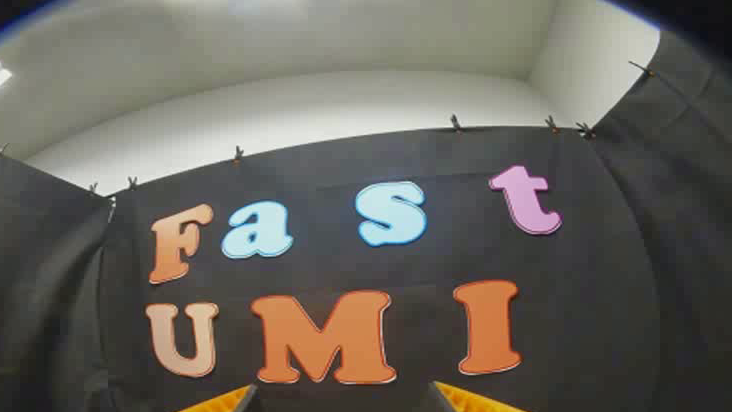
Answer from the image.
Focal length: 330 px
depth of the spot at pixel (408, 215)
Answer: 87.2 centimetres
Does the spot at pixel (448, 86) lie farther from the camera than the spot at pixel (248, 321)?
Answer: yes
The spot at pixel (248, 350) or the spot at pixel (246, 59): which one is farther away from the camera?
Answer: the spot at pixel (246, 59)
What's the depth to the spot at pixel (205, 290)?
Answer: 83.3 centimetres
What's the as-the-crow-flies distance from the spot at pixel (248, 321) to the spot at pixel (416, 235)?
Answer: 51.7 centimetres
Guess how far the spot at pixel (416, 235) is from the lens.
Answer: 84.2 centimetres
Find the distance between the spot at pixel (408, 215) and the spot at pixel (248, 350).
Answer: 59.4 centimetres
